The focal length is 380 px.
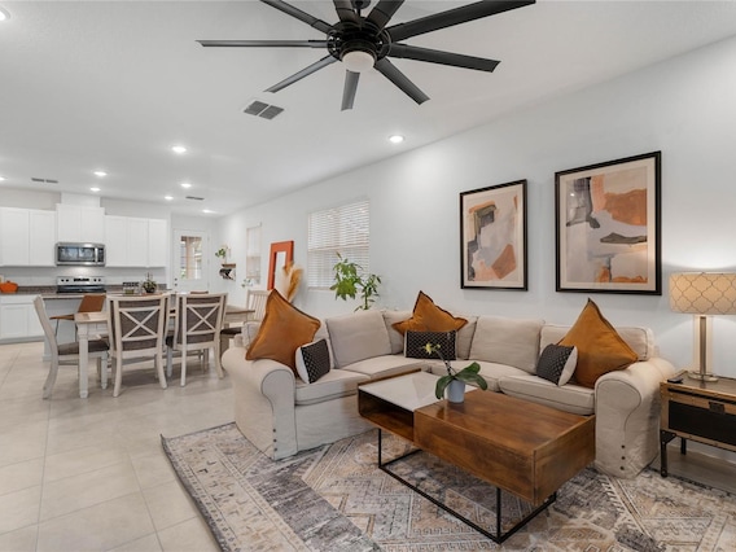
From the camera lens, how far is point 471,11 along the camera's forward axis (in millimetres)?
1683

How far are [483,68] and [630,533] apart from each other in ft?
8.11

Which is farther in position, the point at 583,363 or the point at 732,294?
the point at 583,363

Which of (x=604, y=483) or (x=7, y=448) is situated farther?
(x=7, y=448)

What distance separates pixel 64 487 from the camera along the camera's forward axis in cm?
228

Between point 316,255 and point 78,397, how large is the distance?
3583 millimetres

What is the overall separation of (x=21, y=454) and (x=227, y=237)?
7275mm

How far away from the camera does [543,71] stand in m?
2.91

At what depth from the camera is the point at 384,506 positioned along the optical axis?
2.09 meters

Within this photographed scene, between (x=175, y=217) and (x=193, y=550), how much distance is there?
8.93 metres

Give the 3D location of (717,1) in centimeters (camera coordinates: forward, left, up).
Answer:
(218, -200, 157)

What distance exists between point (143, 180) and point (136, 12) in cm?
459

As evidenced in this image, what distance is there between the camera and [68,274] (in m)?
7.32

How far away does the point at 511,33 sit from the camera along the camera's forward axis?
2408mm

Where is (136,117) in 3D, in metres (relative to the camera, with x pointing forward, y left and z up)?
(3.71, 2.22, 1.53)

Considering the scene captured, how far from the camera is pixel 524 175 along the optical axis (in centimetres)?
368

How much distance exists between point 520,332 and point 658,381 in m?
1.06

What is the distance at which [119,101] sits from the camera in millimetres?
3371

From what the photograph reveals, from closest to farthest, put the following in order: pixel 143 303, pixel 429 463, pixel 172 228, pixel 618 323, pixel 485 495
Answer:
1. pixel 485 495
2. pixel 429 463
3. pixel 618 323
4. pixel 143 303
5. pixel 172 228

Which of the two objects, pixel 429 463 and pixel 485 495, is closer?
pixel 485 495

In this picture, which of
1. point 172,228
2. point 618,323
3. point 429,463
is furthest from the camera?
point 172,228

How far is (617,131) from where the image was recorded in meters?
3.05

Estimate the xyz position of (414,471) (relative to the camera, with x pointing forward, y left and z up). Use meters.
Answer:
(2.46, -0.30, -1.25)
